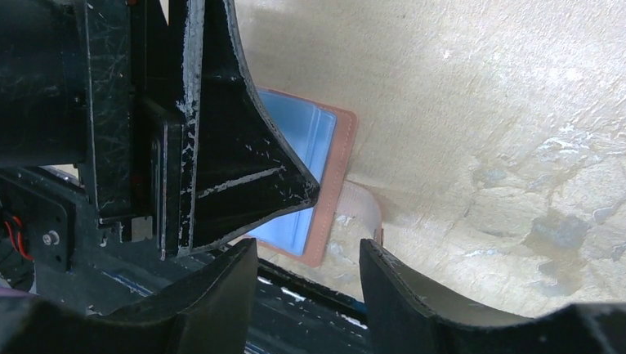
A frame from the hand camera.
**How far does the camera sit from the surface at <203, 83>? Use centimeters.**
Its depth is about 12.0 cm.

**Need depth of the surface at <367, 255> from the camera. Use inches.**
The surface at <367, 255> sits about 5.0 in away.

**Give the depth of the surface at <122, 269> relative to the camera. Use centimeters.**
Estimated at 29.9 cm.

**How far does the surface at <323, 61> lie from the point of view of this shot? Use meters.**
The depth is 0.204 m.

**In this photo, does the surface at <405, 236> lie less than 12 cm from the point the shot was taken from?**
No

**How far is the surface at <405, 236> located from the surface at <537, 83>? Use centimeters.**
~10.4 cm

